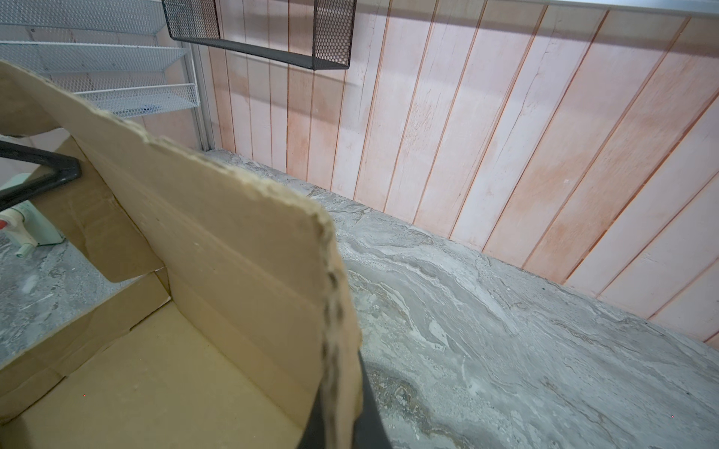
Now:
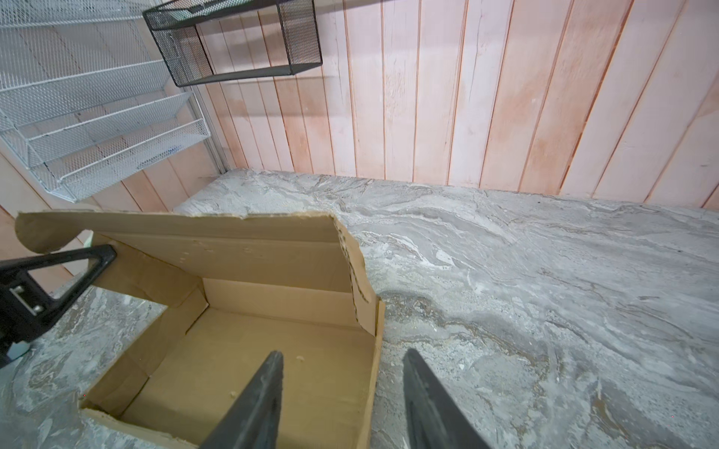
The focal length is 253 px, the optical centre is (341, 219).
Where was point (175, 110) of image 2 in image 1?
[164, 64]
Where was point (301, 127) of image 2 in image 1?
[306, 128]
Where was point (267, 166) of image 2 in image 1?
[257, 157]
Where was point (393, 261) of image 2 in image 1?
[378, 321]
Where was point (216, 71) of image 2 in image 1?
[224, 35]
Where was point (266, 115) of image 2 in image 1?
[270, 103]
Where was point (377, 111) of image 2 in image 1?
[394, 138]
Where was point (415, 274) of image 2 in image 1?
[403, 346]
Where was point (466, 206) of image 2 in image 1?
[467, 271]
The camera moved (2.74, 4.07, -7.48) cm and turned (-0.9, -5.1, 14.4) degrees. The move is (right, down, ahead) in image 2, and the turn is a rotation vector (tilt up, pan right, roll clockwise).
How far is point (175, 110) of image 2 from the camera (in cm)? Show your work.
Match in image 1: (164, 64)
Lens distortion: small, but non-square pixels can throw off triangulation
Estimated depth: about 67.3 cm
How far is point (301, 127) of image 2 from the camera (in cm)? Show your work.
Match in image 1: (306, 128)
Lens distortion: small
Corrected for the turn = (306, 128) rotated by (0.9, 5.1, -14.4) degrees = (307, 133)
Disparity in x = 307 - 301 = 6 px, too small to triangulate
Estimated depth: about 66.5 cm
